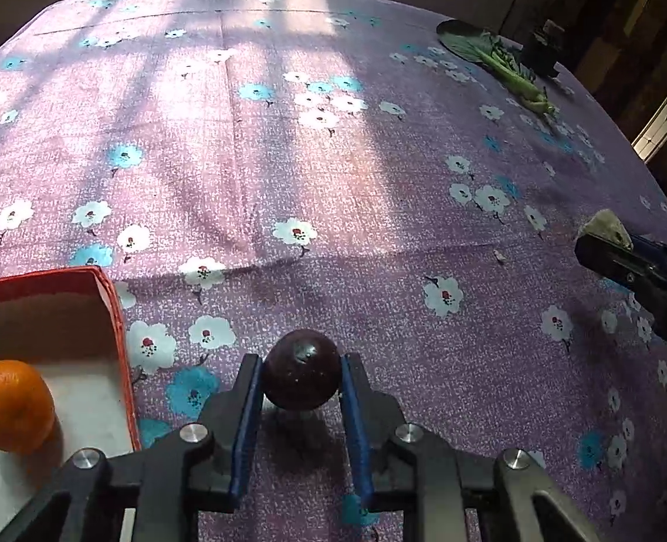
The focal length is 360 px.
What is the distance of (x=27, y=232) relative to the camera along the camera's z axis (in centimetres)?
14.1

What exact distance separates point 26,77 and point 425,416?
0.405 meters

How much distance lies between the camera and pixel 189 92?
221 millimetres

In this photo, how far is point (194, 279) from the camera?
15.2 centimetres

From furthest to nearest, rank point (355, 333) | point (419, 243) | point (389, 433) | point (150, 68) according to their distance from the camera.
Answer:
point (150, 68) > point (419, 243) > point (355, 333) > point (389, 433)

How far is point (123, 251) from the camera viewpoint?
15.1cm

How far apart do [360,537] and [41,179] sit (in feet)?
0.817

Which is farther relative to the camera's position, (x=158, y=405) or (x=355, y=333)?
(x=355, y=333)

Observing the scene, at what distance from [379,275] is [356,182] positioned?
2.44 inches

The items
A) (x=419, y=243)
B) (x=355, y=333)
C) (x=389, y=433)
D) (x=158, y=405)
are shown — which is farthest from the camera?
(x=419, y=243)

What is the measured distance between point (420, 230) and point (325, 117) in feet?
0.346

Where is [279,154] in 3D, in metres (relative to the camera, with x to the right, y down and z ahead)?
(-0.031, -0.069, 0.204)

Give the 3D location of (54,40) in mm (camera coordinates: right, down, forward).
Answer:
(-294, -254, 240)

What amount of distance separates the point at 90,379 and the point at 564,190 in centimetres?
35.7

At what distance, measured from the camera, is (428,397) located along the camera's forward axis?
0.487 feet

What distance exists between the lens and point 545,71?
1.393ft

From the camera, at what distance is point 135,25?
0.272 meters

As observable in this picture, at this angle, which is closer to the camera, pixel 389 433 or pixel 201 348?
pixel 389 433

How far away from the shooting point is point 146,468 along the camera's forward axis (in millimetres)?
57

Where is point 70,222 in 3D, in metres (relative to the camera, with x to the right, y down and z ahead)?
(-0.136, -0.026, 0.150)

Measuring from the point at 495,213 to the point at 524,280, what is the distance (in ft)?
0.164

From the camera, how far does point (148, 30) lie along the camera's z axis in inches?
10.53

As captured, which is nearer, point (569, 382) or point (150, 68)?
point (569, 382)
